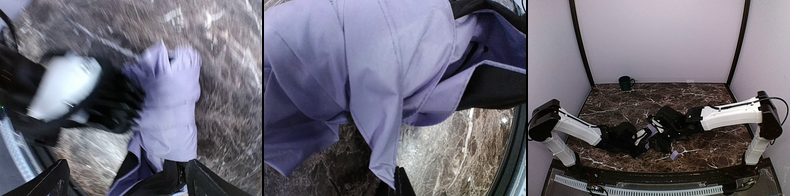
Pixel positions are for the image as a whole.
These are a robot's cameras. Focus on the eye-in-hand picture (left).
> Is the umbrella at x=172, y=110 positioned to the left or right of the gripper in this frame?
A) left
B) right
B) right
> By how much should the gripper move forward to bring its tips level with the umbrella at x=172, y=110?
A) 9.8 cm
B) 4.6 cm
B) 4.6 cm
